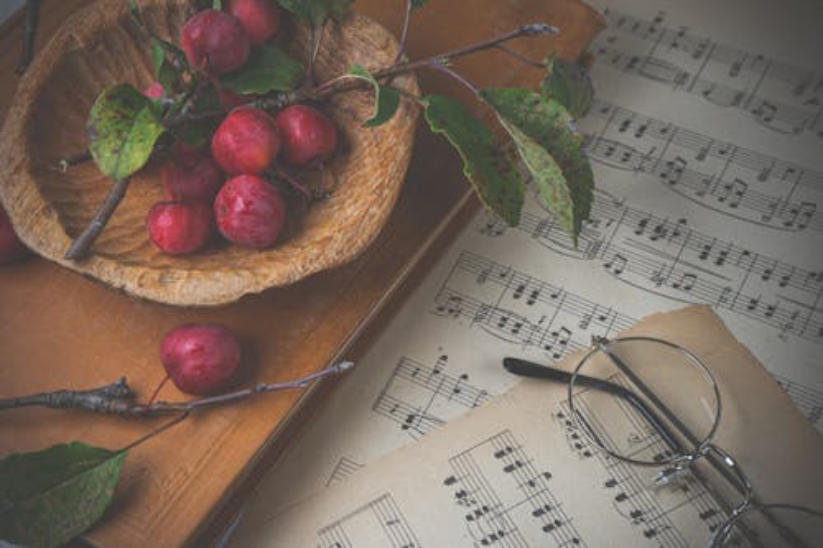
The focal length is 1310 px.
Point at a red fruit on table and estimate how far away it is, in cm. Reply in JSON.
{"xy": [199, 357], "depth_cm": 44.5}
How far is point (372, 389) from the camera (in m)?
0.50
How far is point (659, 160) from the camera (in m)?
0.56
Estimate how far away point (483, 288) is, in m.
0.53
